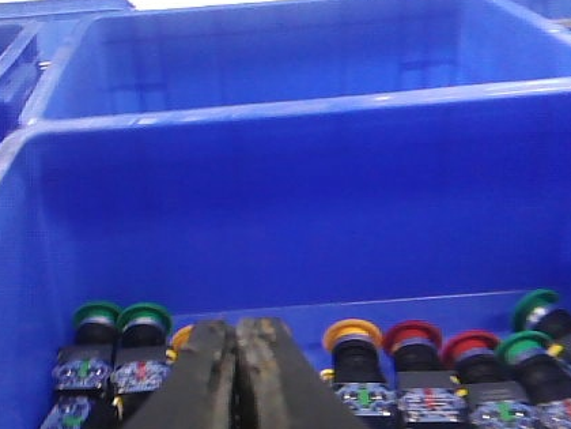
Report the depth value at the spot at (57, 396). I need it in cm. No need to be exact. 39
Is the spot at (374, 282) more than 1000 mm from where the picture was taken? No.
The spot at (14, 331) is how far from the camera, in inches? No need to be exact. 14
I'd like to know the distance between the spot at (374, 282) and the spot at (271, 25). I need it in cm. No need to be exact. 33
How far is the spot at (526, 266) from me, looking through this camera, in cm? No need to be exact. 50
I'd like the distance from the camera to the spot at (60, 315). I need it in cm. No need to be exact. 44
